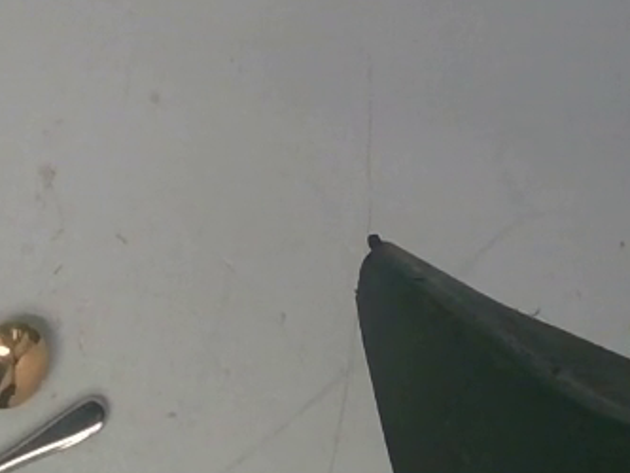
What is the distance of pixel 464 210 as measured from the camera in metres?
0.40

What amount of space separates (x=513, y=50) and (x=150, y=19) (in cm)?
18.4

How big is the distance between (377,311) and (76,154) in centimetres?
30.9

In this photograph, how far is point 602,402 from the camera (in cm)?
9.0

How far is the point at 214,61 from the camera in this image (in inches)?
16.62

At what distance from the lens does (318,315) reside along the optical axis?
39.0 centimetres

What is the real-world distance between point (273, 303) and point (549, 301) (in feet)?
0.39

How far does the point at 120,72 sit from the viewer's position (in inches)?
16.78

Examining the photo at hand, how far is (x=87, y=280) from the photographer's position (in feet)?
1.32

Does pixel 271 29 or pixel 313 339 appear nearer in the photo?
pixel 313 339

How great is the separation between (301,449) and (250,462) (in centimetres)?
2.4

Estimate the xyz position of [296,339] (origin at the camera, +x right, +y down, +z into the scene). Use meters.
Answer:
(-0.010, 0.047, 0.389)

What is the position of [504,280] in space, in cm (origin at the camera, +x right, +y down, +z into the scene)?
(8.0, 1.9, 38.7)

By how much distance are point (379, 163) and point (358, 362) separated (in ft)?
0.31

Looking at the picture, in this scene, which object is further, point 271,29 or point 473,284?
point 271,29

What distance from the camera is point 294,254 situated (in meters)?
0.40

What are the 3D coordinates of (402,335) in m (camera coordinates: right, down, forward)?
(0.013, 0.015, 0.134)

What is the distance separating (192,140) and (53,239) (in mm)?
88

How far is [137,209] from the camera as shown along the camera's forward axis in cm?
40.9

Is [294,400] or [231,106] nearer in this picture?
[294,400]

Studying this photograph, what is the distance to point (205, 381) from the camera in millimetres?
388
